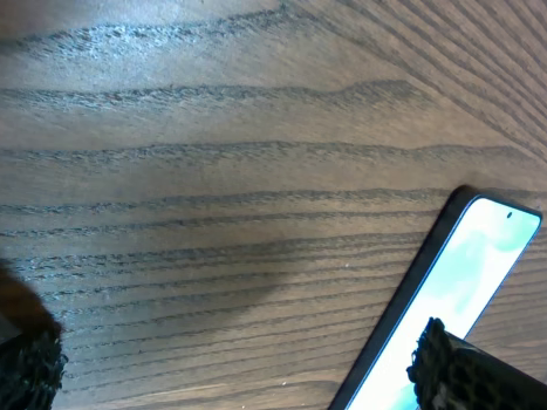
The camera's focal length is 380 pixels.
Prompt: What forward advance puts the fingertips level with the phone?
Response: Still 73 mm.

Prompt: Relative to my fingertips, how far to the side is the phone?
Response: I'd say 106 mm to the right.

